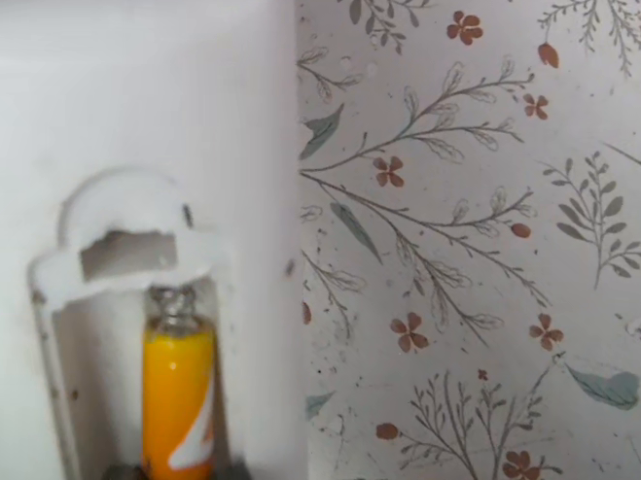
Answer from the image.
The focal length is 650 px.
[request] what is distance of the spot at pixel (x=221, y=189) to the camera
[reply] about 3.1 inches
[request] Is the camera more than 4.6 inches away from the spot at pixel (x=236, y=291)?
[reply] no
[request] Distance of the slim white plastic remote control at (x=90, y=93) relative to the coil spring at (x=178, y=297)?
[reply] about 1.2 inches
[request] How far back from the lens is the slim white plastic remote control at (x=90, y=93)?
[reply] about 2.6 inches
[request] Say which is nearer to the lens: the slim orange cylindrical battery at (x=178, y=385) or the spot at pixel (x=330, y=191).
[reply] the slim orange cylindrical battery at (x=178, y=385)
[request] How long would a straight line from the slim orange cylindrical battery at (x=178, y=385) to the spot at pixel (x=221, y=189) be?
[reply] about 1.0 inches
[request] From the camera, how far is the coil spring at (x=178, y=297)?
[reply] about 3.4 inches
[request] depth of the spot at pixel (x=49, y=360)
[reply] about 3.2 inches
